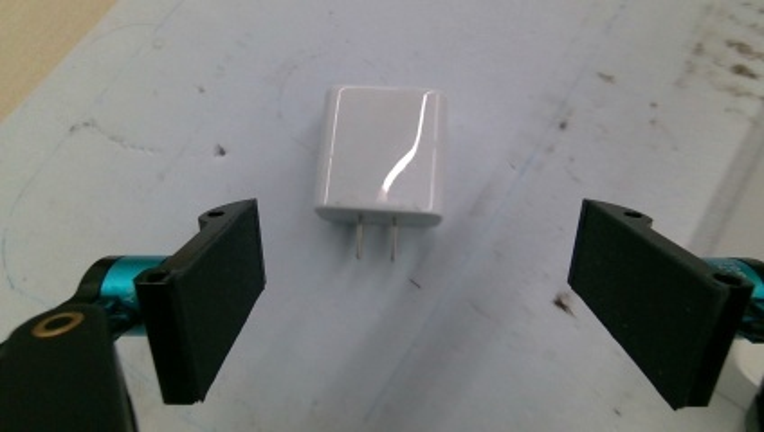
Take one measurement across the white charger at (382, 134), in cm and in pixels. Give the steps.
True size ≈ 5.1 cm
Opposite edges: (377, 223), (386, 86)
Size in pixels = √((386 − 377)² + (223 − 86)²) = 137 px
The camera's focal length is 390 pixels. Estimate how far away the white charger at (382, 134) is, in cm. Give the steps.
Depth = focal length × true size / size in pixels = 390 × 5.1 / 137 = 14.5 cm
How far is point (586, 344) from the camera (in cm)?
15.0
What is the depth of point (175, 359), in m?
0.07
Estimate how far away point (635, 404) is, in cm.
14.5
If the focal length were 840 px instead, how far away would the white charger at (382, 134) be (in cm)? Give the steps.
Depth = focal length × true size / size in pixels = 840 × 5.1 / 137 = 31.3 cm
